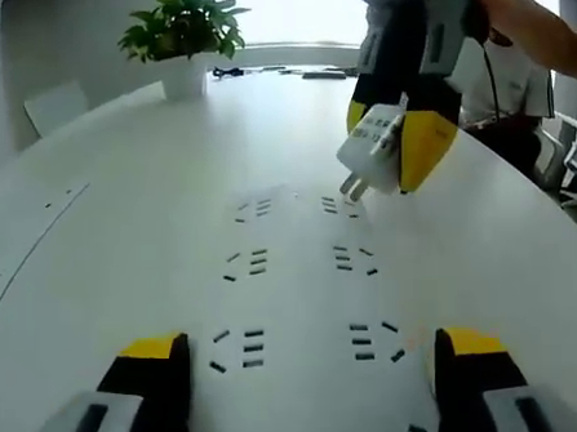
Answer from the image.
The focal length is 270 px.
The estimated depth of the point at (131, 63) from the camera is 1800 mm.
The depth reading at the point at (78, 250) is 175 mm.
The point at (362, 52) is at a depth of 183 mm.
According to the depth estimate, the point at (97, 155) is 358 mm from the camera.
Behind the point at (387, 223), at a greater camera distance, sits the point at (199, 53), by 427 mm.
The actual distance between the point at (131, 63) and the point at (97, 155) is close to 2157 mm.
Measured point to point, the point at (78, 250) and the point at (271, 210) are 168 mm apart.
